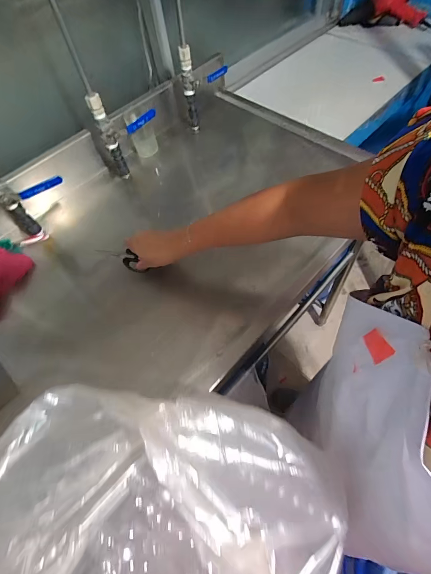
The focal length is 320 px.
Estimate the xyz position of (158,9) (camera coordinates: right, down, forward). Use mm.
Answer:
(-137, -672, 765)

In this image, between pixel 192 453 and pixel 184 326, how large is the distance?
369 mm

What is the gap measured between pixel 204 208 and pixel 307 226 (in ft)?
1.479

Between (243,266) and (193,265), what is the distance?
103 mm

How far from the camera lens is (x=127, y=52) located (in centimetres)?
83.3

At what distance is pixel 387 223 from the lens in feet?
0.935

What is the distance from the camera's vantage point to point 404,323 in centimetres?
26.2

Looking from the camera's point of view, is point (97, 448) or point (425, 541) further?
point (97, 448)

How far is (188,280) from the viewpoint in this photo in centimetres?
66.9

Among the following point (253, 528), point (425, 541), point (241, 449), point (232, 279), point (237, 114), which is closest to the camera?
point (425, 541)

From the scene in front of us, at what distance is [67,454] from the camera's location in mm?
308

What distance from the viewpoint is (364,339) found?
0.296 metres

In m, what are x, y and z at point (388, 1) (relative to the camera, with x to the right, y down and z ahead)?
(0.656, -1.084, 1.158)

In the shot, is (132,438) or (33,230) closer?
(132,438)

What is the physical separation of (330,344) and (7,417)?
1262 mm

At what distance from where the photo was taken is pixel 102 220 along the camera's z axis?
80.0cm

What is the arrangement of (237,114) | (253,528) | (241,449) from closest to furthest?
(253,528) → (241,449) → (237,114)

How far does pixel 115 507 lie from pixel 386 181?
43.1 centimetres

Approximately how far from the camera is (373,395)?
0.290 meters

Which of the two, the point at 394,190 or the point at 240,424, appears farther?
the point at 240,424

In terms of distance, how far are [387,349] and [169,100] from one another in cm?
85.1

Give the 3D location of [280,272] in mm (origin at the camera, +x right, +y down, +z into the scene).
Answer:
(133, -29, 640)

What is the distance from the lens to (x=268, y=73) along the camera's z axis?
106.1 centimetres
